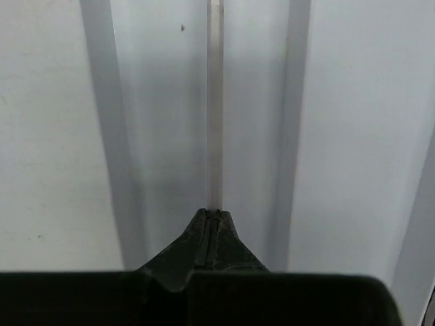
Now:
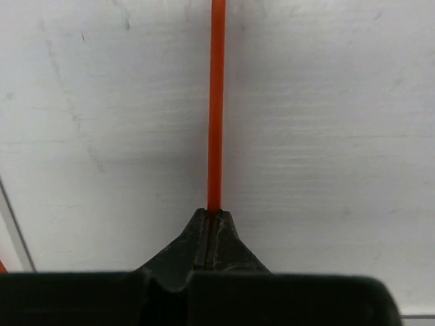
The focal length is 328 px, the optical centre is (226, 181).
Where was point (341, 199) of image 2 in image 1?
out of view
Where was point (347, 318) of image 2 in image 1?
on the gripper
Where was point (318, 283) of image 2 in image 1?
on the gripper
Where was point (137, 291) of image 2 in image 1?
on the gripper
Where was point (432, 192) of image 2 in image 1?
out of view
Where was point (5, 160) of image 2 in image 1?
out of view
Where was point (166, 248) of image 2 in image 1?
on the gripper
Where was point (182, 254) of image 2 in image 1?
on the gripper
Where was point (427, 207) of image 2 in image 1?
out of view
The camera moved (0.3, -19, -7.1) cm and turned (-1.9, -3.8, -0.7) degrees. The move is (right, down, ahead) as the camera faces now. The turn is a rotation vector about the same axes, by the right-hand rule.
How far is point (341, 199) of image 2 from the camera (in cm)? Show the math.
In image 1: out of view, so can't triangulate
Depth ~ 15.8 cm
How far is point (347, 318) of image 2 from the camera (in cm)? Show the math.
In image 1: it moves with the camera, so can't triangulate
Depth ~ 3.1 cm
